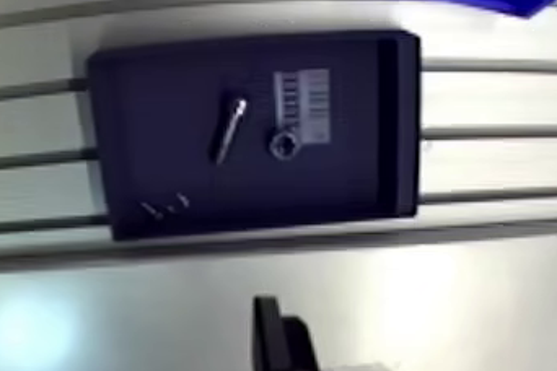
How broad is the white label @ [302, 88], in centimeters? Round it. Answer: ~4cm
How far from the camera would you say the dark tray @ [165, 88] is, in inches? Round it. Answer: ~16in
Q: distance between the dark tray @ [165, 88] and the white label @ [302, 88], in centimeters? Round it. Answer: ~9cm
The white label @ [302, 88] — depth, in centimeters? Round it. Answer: ~40cm
